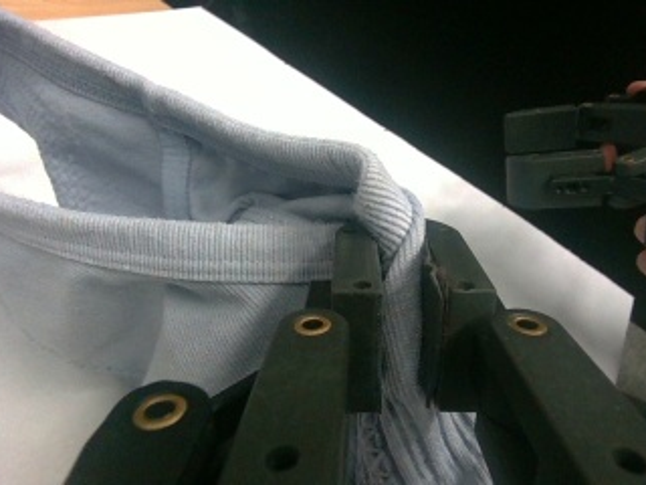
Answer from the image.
- nearer of the spot at pixel (273, 98) and the spot at pixel (420, 273): the spot at pixel (420, 273)
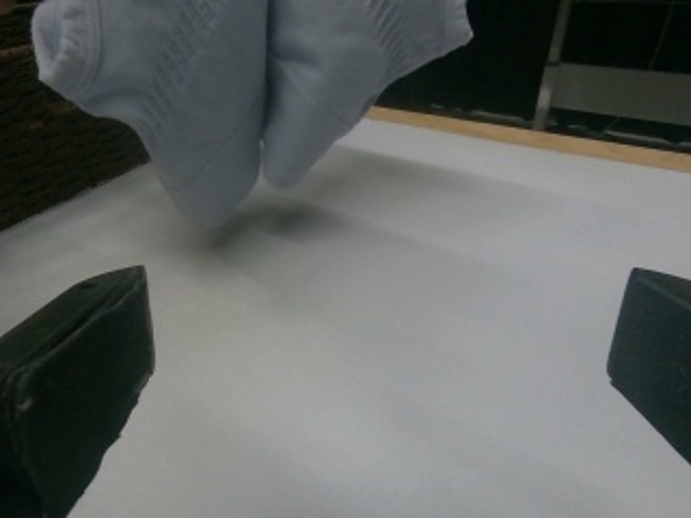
- nearer of the spot at pixel (493, 117) and the spot at pixel (426, 331): the spot at pixel (426, 331)
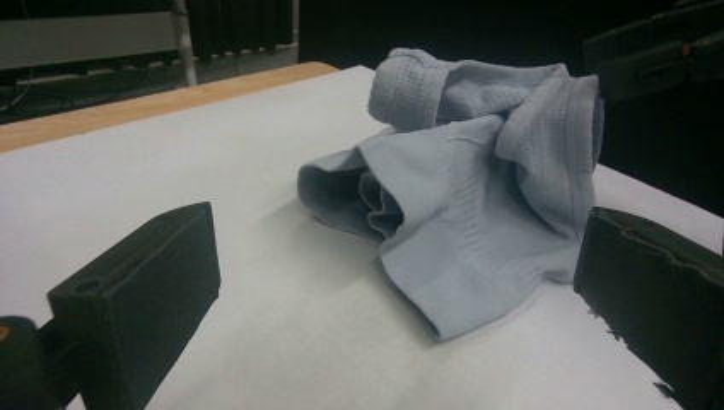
- nearer of the spot at pixel (238, 98) and the spot at pixel (352, 349): the spot at pixel (352, 349)
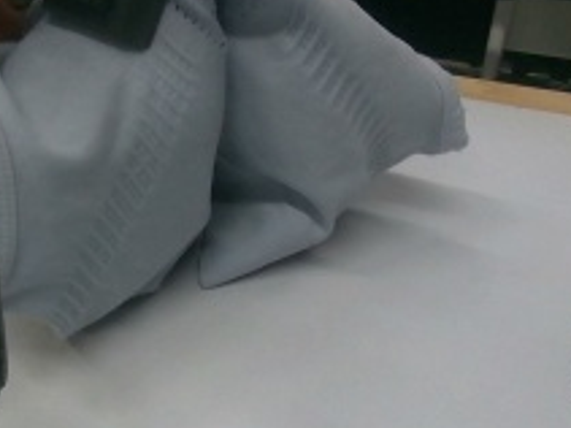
- nearer of the spot at pixel (215, 220) and the spot at pixel (569, 350): the spot at pixel (569, 350)
